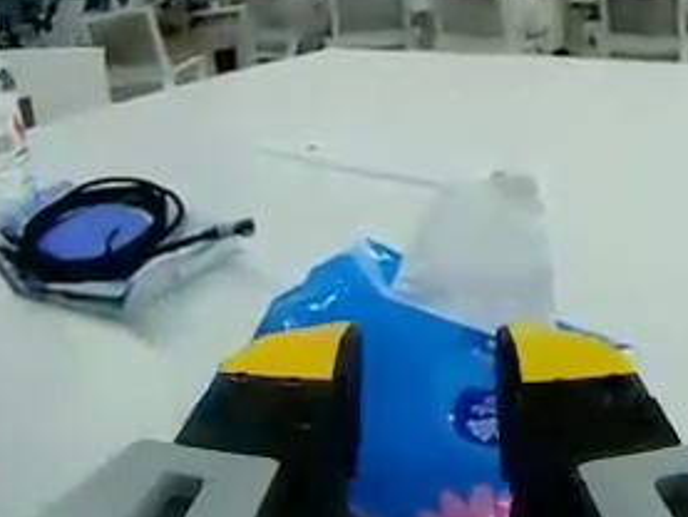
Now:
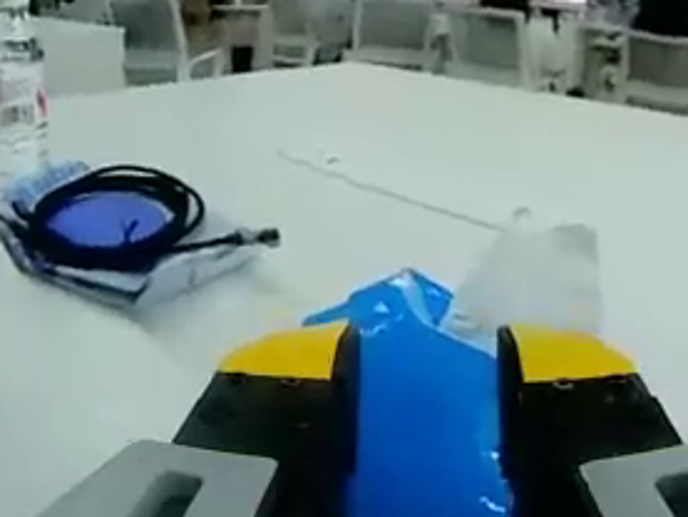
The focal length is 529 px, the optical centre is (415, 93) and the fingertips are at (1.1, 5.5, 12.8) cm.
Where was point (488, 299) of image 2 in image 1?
[437, 259]
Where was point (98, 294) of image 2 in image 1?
[87, 304]
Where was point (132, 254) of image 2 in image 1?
[116, 262]
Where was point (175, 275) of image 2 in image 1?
[157, 276]
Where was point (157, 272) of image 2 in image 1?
[139, 275]
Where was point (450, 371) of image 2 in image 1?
[396, 332]
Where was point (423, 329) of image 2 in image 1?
[379, 298]
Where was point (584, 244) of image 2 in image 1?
[523, 191]
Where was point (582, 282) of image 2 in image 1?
[527, 231]
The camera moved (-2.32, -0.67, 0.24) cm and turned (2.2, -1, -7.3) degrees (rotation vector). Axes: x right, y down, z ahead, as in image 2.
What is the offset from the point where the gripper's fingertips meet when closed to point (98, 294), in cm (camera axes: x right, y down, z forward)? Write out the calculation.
Same point in image 1: (87, 304)
Lens distortion: too large to triangulate
Depth ≈ 25.7 cm
Right of the camera ≈ -19.0 cm
Down from the camera ≈ 12.0 cm
Offset = (right, down, depth) - fingertips = (-19.0, 12.0, 25.7) - (1.1, 5.5, 12.8) = (-20.1, 6.5, 12.9) cm
Between the fingers? no
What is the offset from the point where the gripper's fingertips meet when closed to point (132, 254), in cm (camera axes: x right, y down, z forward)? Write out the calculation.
Same point in image 1: (116, 262)
Lens distortion: too large to triangulate
Depth ≈ 27.6 cm
Right of the camera ≈ -17.1 cm
Down from the camera ≈ 9.8 cm
Offset = (right, down, depth) - fingertips = (-17.1, 9.8, 27.6) - (1.1, 5.5, 12.8) = (-18.2, 4.3, 14.8) cm
Between the fingers? no
